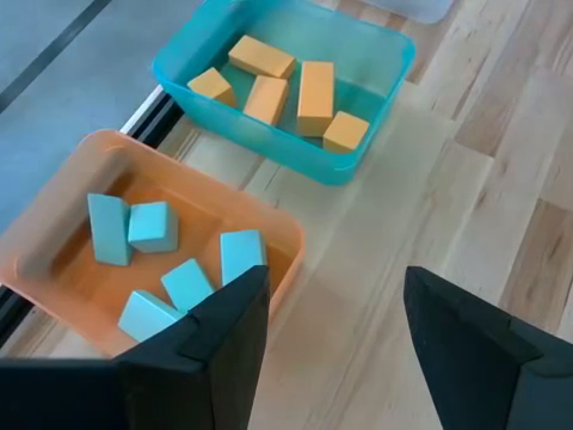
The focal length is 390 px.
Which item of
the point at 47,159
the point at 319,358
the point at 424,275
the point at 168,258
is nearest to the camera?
the point at 424,275

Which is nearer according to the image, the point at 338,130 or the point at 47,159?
the point at 338,130

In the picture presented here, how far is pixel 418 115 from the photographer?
34.9 cm

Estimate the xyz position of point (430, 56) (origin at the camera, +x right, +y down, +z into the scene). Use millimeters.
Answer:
(142, -156, 374)

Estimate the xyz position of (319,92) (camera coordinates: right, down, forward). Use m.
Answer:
(0.028, -0.105, 0.332)

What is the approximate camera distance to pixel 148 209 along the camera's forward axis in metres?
0.30

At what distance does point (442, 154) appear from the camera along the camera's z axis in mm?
331

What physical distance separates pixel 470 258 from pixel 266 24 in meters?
0.28

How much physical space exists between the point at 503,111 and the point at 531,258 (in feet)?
0.46

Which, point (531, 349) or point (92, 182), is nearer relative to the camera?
point (531, 349)

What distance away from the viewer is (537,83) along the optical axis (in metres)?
0.35

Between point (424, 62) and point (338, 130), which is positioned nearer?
point (338, 130)

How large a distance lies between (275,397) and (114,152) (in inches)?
8.79

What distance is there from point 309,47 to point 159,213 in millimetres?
213

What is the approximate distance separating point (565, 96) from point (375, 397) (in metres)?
0.32

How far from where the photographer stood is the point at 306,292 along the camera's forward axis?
0.30 meters

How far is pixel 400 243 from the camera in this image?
0.999ft

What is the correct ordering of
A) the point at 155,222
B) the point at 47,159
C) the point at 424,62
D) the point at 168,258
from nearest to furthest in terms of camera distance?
the point at 155,222 < the point at 168,258 < the point at 424,62 < the point at 47,159

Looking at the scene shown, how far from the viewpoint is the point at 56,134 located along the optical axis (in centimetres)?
149.0

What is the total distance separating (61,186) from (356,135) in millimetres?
228

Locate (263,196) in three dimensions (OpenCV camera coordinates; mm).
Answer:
(-20, -16, 334)

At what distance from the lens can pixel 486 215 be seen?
305 mm

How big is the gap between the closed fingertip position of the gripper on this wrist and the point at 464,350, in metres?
0.04

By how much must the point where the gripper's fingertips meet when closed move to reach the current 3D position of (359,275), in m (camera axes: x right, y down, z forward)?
(0.041, 0.027, 0.190)

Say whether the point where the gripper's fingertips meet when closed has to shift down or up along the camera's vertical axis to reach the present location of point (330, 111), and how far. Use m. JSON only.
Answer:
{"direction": "up", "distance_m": 0.106}

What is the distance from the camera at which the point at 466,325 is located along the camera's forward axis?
71 mm

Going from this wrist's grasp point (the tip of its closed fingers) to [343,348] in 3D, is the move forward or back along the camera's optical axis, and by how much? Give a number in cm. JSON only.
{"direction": "forward", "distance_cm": 17.0}
